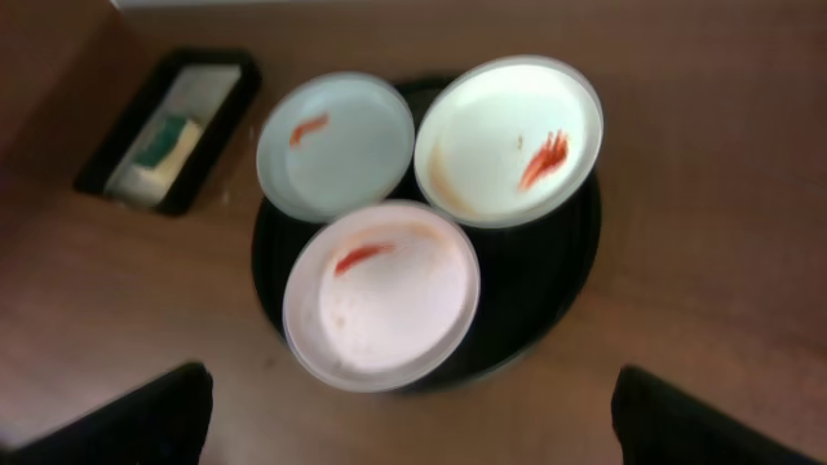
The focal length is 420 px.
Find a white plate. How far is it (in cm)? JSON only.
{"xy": [381, 296], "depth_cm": 40.6}
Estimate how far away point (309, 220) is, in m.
0.463
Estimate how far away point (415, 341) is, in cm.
37.6
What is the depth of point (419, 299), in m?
0.396
